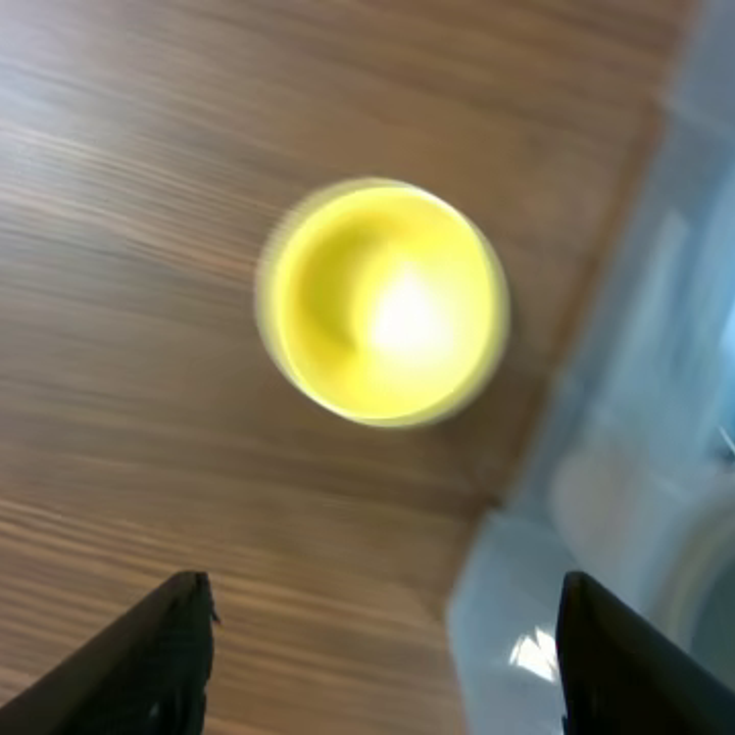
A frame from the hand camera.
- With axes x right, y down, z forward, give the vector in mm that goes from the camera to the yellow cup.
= (-4, -38, 294)
